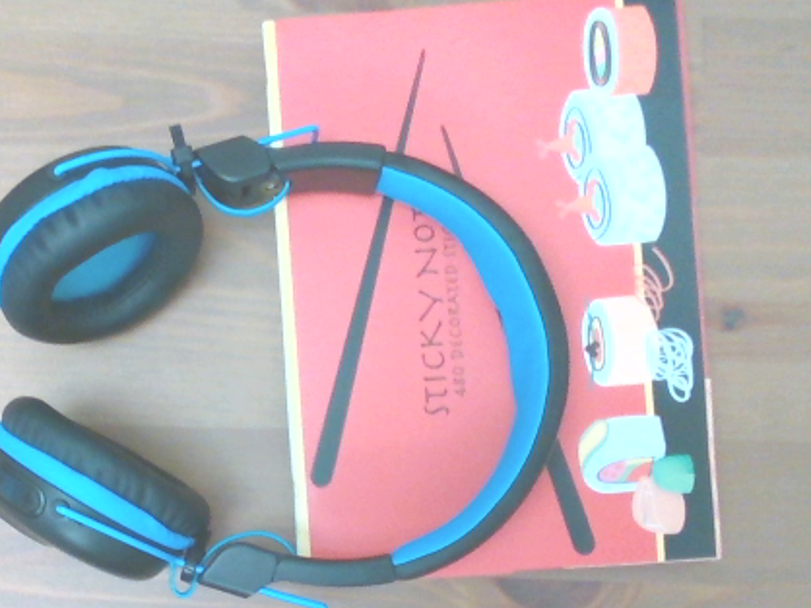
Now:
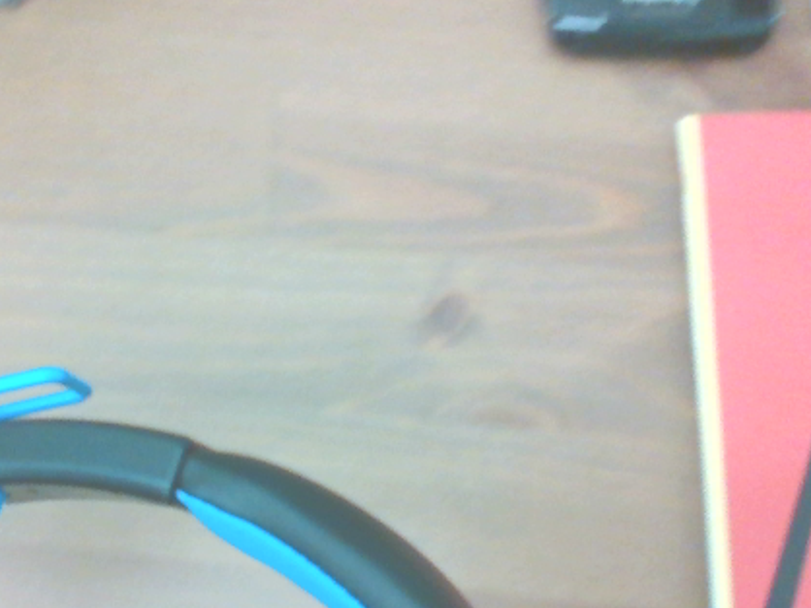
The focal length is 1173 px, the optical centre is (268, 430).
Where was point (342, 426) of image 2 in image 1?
hidden
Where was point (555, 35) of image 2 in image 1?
out of view
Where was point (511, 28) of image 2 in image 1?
out of view
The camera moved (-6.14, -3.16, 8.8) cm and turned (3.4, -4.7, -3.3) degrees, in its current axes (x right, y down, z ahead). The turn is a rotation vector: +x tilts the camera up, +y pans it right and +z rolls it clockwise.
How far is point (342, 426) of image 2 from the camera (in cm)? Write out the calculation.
In image 1: hidden, so can't triangulate
Estimated depth: about 30.1 cm
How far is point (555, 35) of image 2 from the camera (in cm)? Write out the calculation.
In image 1: out of view, so can't triangulate
Estimated depth: about 30.0 cm
